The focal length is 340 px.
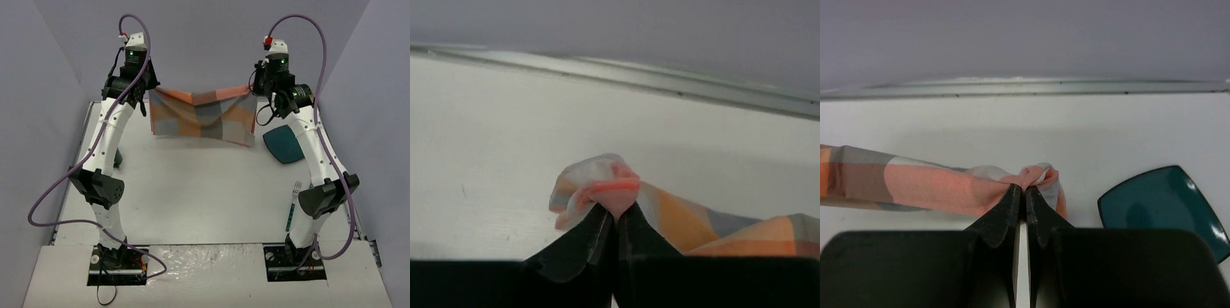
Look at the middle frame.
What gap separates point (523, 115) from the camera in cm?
52.4

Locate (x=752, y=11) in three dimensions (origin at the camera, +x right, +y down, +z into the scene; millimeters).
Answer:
(167, -172, 405)

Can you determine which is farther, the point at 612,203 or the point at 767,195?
the point at 767,195

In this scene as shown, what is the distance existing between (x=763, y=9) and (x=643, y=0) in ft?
0.468

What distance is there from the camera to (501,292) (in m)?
0.032

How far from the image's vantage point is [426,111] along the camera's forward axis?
51.1cm

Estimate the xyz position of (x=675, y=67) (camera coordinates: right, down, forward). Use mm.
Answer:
(98, -140, 550)

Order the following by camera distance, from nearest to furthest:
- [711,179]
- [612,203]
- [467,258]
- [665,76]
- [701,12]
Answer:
[612,203]
[701,12]
[467,258]
[711,179]
[665,76]

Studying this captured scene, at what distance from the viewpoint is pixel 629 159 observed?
52.2 cm

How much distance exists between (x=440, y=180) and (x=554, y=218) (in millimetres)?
167

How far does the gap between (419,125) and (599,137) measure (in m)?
0.260

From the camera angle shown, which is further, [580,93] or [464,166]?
[580,93]

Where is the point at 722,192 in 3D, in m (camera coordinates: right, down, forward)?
(0.168, 0.060, 0.522)

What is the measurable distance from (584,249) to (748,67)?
51.2 centimetres

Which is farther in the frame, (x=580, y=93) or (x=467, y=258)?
(x=580, y=93)

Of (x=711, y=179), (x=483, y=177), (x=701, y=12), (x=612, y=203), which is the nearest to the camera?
(x=612, y=203)

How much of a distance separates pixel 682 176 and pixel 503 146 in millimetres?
273

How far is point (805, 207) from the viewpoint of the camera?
529mm

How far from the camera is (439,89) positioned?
0.522 m

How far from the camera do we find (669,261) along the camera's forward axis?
0.112ft

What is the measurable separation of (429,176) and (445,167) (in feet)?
0.076

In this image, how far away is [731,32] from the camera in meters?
0.448

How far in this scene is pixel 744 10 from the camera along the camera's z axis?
15.96 inches
